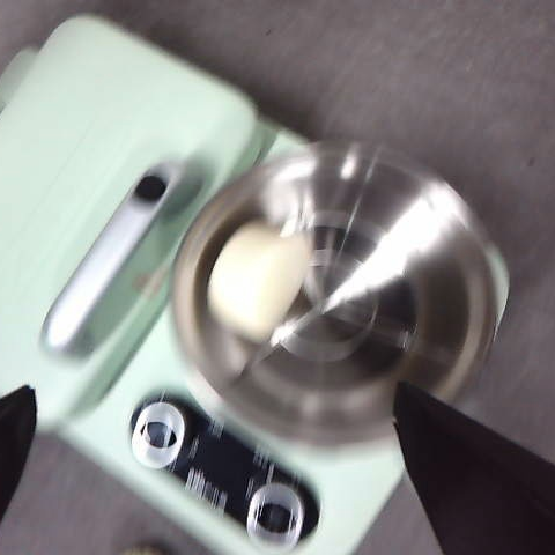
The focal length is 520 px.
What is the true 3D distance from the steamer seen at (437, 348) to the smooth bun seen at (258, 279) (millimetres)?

96 millimetres

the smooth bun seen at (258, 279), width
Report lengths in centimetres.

4.6 centimetres

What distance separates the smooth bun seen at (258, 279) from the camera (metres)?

0.257 metres

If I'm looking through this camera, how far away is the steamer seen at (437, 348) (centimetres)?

26.1 centimetres

